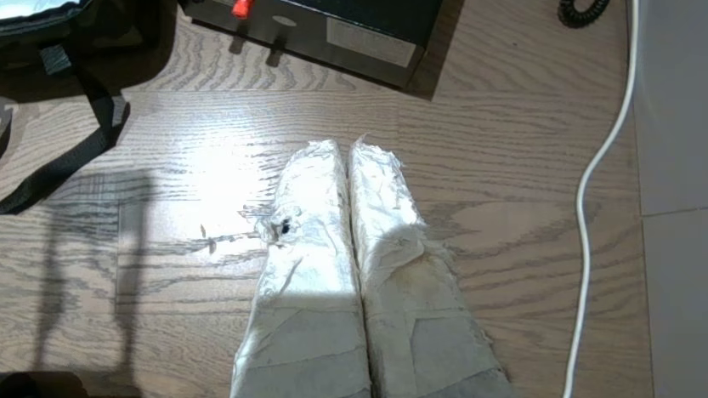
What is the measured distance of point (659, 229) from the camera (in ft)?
2.062

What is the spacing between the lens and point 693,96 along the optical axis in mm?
570

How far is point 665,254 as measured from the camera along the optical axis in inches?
24.28

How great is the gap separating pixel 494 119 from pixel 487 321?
0.762ft

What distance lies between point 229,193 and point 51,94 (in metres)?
0.249

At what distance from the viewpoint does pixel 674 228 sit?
603 mm

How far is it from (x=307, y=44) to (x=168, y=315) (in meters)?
0.344

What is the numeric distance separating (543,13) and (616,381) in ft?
1.418

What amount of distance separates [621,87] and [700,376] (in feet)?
1.055

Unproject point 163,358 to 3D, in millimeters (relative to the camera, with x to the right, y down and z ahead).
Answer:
(-219, 183, 609)

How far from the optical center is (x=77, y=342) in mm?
604

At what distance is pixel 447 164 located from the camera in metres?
0.651

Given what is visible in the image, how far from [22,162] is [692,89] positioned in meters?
0.731

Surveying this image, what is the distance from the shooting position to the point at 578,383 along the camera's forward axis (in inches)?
25.07

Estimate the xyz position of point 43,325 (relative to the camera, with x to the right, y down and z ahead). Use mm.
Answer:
(-362, 147, 602)

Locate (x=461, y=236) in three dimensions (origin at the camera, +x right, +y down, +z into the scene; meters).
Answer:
(0.119, 0.043, 0.641)

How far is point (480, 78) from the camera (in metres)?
0.666

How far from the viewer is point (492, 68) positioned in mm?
668
